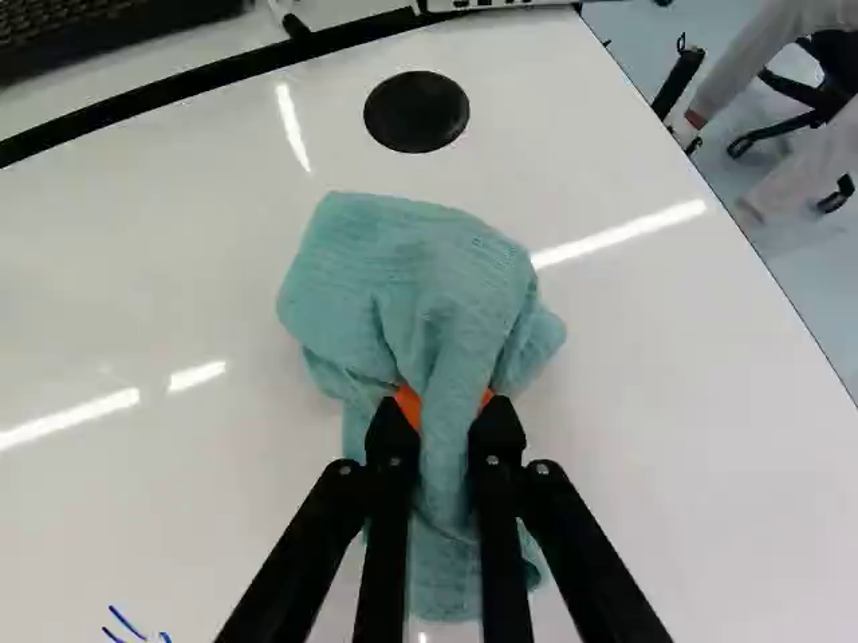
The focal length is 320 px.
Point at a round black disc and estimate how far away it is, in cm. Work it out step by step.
Pixel: (417, 110)
Edges: (363, 112), (469, 112)
Apparent size = 469 − 363 = 106 px
Actual size ≈ 9.1 cm
Distance from the camera = focal length × actual size ÷ apparent size = 320 × 9.1 ÷ 106 = 27.5 cm
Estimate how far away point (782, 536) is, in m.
0.186
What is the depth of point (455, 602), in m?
0.136
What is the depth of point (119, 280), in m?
0.234
